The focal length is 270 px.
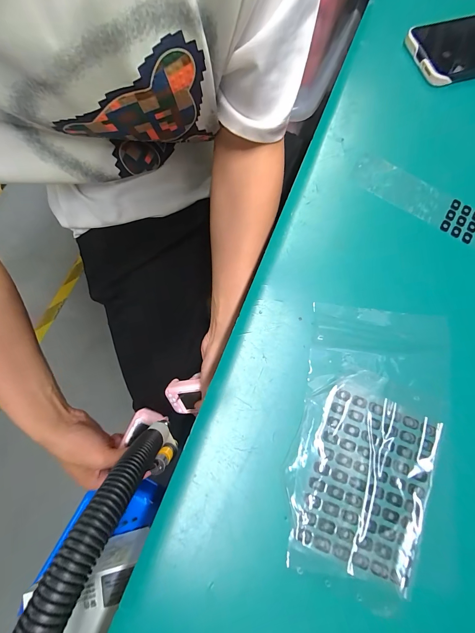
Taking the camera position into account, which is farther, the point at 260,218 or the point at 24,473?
the point at 24,473

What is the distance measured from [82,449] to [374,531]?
322mm

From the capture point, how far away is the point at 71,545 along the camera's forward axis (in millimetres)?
187

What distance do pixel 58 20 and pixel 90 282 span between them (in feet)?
1.114

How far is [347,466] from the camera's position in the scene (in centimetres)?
19.3

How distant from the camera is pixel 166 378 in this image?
1.482 ft

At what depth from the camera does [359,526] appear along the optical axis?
0.601 feet

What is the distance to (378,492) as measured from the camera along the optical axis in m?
0.189

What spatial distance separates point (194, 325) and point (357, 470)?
1.115ft

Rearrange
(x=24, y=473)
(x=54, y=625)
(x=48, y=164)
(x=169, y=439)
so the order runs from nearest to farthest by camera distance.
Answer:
(x=54, y=625) < (x=48, y=164) < (x=169, y=439) < (x=24, y=473)

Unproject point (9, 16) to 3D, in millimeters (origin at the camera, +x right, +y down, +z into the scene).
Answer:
(-122, -161, 145)

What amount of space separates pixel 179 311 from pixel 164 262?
0.280ft

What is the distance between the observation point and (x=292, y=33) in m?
0.211

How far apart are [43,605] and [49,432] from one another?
0.648ft

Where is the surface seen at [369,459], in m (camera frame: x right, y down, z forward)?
(0.094, 0.102, 0.194)

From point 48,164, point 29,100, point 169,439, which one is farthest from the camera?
point 169,439

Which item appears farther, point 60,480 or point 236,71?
point 60,480

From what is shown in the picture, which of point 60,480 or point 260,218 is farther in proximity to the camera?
point 60,480

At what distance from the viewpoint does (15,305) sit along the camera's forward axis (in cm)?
33.9

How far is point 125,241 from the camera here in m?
0.429

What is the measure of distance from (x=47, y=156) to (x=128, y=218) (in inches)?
4.79

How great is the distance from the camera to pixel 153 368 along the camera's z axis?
44.8 centimetres

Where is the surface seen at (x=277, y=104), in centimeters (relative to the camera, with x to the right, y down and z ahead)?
(3.7, -19.3, 24.8)
